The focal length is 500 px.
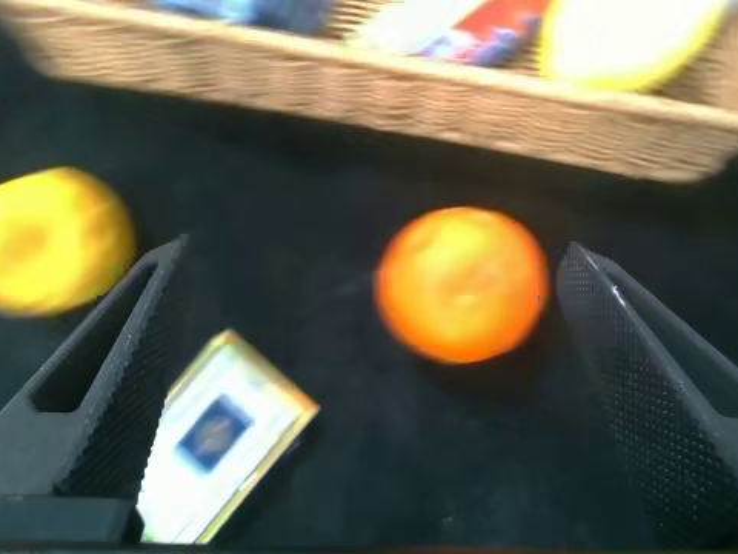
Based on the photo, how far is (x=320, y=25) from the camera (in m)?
0.253

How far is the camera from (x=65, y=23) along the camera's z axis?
9.06 inches

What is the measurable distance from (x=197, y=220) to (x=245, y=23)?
0.102m

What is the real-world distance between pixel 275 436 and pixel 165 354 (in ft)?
0.480

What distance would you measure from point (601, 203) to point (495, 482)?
159 millimetres

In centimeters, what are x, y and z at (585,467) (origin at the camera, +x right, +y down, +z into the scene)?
(10.8, 9.6, 25.6)

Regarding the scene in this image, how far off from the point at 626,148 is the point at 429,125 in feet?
0.324

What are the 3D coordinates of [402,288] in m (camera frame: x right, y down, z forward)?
(0.014, 0.005, 0.214)

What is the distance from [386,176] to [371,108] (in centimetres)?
3.8

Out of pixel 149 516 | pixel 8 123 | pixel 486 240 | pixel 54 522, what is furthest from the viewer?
pixel 8 123

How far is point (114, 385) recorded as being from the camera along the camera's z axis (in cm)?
8.1

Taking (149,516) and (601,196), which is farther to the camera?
(601,196)

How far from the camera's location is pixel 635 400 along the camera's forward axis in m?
0.095

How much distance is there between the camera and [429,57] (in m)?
0.254

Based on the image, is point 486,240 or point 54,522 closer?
point 54,522

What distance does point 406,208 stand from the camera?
27.6 cm

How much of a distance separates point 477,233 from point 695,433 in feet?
0.447

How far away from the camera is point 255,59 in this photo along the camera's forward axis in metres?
0.234

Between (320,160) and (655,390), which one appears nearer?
(655,390)

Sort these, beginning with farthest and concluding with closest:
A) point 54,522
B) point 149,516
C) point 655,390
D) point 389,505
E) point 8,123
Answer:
point 8,123 > point 389,505 > point 149,516 > point 655,390 > point 54,522

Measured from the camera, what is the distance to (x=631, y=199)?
0.925 ft

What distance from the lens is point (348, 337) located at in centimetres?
26.3

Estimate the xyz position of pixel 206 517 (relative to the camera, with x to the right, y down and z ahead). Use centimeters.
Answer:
(-7.6, 11.3, 22.8)
